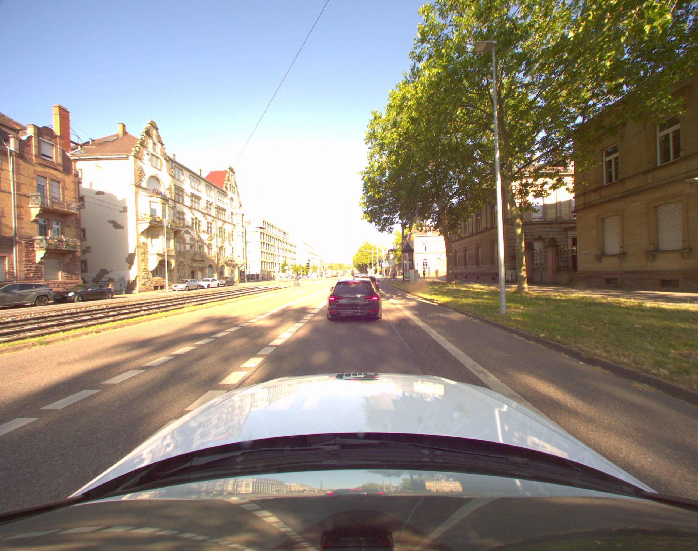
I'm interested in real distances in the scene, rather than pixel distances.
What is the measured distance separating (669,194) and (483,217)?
17409 mm

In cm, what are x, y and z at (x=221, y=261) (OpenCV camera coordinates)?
(-2553, -235, 5044)

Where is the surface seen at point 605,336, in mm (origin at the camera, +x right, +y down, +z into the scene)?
(4870, 1200, 5062)

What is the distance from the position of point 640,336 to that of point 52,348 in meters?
12.1

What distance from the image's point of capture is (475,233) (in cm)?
3003

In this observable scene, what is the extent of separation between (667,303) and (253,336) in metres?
12.6

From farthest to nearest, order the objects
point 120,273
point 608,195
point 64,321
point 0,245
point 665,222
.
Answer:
1. point 120,273
2. point 0,245
3. point 608,195
4. point 665,222
5. point 64,321

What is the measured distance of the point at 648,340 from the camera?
467 cm

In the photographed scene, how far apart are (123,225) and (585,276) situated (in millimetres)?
44164

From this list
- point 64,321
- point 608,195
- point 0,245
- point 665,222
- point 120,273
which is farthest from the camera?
point 120,273

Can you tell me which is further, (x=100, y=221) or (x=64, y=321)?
(x=100, y=221)

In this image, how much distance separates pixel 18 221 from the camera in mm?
20309

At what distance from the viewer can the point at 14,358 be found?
492 cm

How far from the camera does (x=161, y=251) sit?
33311 mm

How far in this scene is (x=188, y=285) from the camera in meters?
33.6

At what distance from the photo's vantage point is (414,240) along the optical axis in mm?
66730

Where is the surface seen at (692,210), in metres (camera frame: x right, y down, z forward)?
(13.94, -2.59, 10.74)

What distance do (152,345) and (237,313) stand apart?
15.8ft

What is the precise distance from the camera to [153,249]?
1288 inches

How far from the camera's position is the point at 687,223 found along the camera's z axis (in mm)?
10911

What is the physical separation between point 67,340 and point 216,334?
330 centimetres

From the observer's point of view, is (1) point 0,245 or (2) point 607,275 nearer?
(2) point 607,275
